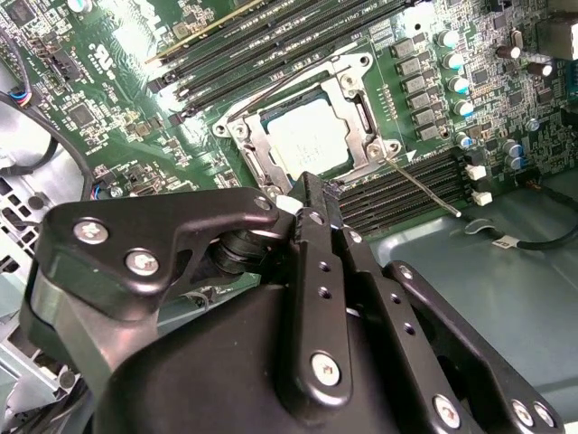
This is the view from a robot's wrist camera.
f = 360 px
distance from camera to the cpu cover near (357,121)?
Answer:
8 inches
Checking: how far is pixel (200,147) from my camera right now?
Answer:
9 inches
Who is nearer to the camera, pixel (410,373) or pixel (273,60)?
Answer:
pixel (410,373)
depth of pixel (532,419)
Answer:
3 inches
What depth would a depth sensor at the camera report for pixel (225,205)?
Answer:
4 inches
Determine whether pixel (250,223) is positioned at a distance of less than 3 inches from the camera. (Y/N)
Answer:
N
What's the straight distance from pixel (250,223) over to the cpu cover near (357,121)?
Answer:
5 inches
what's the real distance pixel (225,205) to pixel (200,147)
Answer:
5 inches
